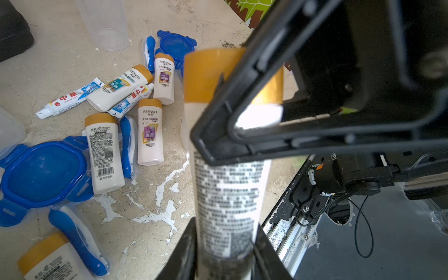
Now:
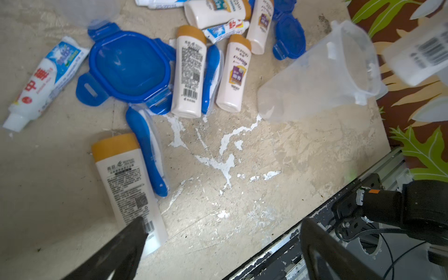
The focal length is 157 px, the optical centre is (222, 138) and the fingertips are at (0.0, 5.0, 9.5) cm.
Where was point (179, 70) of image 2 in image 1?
[91, 155]
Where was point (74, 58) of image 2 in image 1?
out of view
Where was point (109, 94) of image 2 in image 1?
[27, 208]
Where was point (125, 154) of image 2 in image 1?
[52, 254]
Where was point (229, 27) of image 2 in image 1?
[133, 97]
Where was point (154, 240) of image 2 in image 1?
out of view
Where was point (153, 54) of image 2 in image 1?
[65, 152]
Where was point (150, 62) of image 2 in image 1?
[63, 161]
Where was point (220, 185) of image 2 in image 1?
[165, 234]
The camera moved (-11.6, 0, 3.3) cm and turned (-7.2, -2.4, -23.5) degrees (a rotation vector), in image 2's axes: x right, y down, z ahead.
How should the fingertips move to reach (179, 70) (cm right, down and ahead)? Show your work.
In image 1: (91, 155)
Lens distortion: small
With the camera's turn undone = (91, 155) rotated by (7.2, 2.4, 23.5) degrees = (108, 84)
Parallax in x = 108 - 179 = -71 px
Pixels from centre = 108 - 222 = -114 px
Depth = (focal length * move right - pixels from centre * move ahead) / parallax = (157 * (-11.6) - (-114) * 3.3) / (-71) = (-1821.2 - (-376.2)) / (-71) = -1445 / (-71) = 20.4 cm
Right of the camera ≈ -5.6 cm
Down from the camera ≈ -8.3 cm
Offset = (right, down, depth) - fingertips = (-5.6, -8.3, 20.4) - (0.0, 5.0, 9.5) = (-5.6, -13.3, 10.9) cm
Between the fingers? no
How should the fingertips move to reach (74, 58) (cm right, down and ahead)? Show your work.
In image 1: out of view, so can't triangulate
Depth ≈ 16.8 cm
Right of the camera ≈ -15.8 cm
Down from the camera ≈ -8.0 cm
Offset = (right, down, depth) - fingertips = (-15.8, -8.0, 16.8) - (0.0, 5.0, 9.5) = (-15.8, -13.0, 7.3) cm
Between the fingers? no
